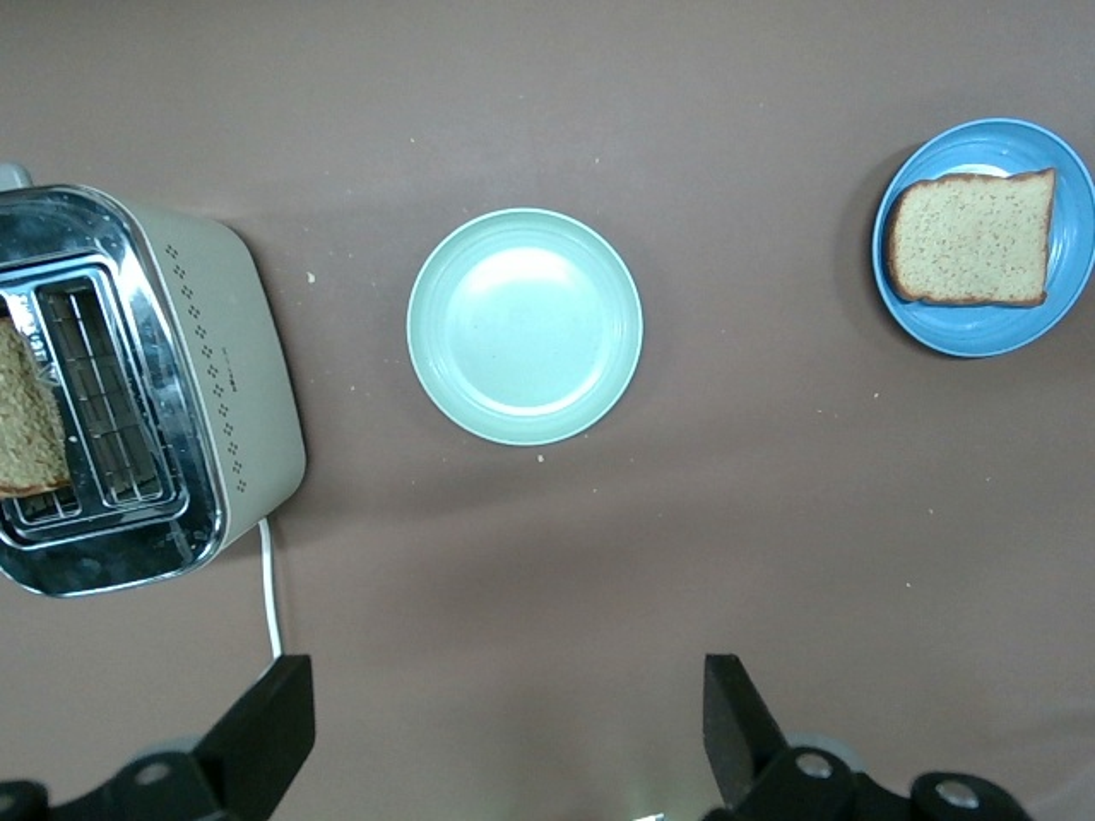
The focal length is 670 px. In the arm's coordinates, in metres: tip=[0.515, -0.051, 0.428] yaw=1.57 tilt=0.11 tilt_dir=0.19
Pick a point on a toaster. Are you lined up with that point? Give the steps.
Toaster: pixel (134, 300)
Where the gripper would land: (530, 393)
Gap right in the image ≈ -0.232 m
Gap up in the image ≈ 0.091 m
Image right, in the arm's axes = (cos(yaw), sin(yaw)) = (cos(1.57), sin(1.57)) = (0.001, 1.000)
Image up, in the arm's axes = (-sin(yaw), cos(yaw)) = (-1.000, 0.001)
Move = gap right × image right + gap up × image up = -0.232 × (0.001, 1.000) + 0.091 × (-1.000, 0.001) = (-0.091, -0.232) m
New position = tip + move = (0.515, -0.051) + (-0.091, -0.232) = (0.424, -0.283) m
Length of the move = √((-0.091)² + (-0.232)²) = 0.249 m
Lined up (within 0.02 m)? 0.249 ≥ 0.02, so no
